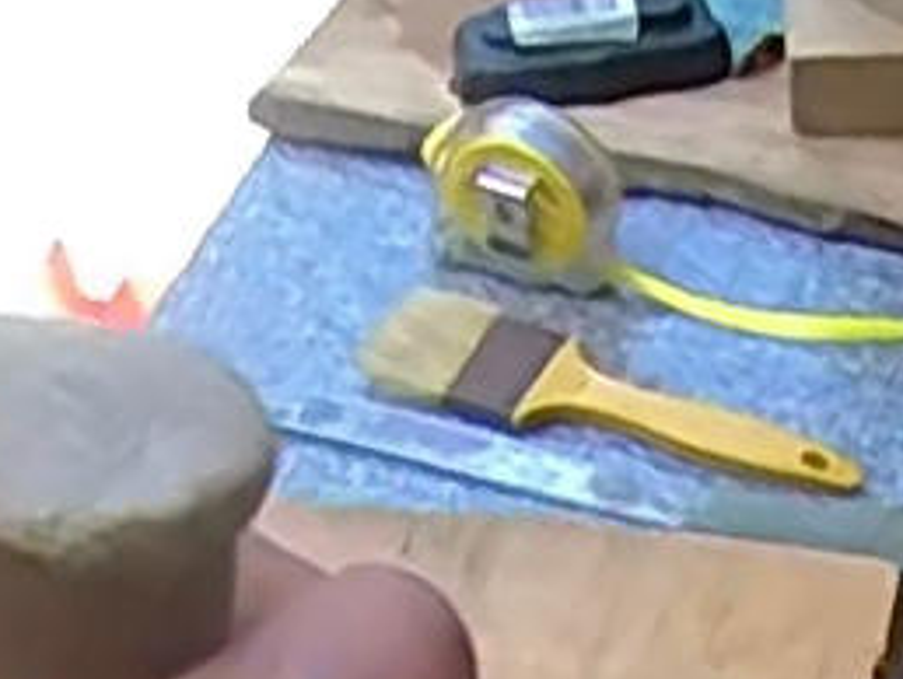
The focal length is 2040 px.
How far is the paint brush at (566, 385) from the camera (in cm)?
69.6
